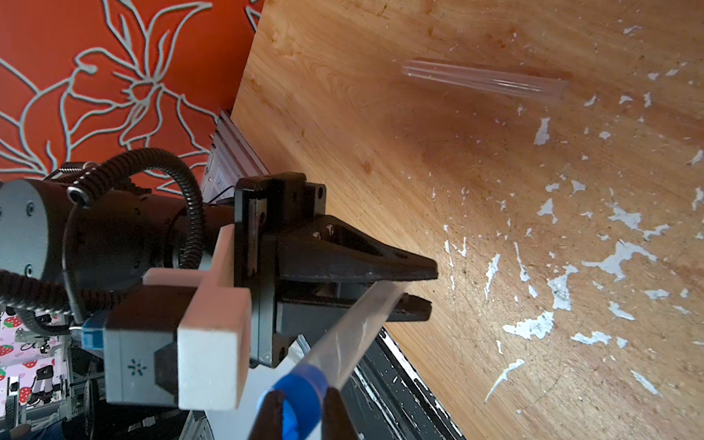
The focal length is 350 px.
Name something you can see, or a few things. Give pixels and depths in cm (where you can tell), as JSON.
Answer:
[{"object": "unstoppered test tube", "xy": [482, 79], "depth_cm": 30.8}, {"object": "blue stopper", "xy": [300, 420]}]

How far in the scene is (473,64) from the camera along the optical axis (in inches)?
12.30

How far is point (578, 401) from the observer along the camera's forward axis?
0.273 m

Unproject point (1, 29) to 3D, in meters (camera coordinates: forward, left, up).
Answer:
(0.412, 0.476, 0.242)

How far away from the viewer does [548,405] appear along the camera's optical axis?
286 mm

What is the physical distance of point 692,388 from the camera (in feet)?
0.772

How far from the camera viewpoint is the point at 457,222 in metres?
0.328

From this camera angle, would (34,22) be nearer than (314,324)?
No

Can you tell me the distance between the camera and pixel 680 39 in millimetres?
231

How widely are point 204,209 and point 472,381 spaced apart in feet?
0.877

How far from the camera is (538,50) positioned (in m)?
0.280

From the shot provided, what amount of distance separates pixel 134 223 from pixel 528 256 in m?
0.272

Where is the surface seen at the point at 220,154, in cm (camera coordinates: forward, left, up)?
(65.8, 25.9, 12.0)

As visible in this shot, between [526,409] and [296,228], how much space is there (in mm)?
237

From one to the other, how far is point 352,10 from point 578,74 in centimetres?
24.7

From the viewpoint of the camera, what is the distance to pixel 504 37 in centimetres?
29.6

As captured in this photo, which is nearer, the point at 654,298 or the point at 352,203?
the point at 654,298

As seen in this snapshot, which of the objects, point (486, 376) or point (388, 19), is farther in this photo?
point (388, 19)
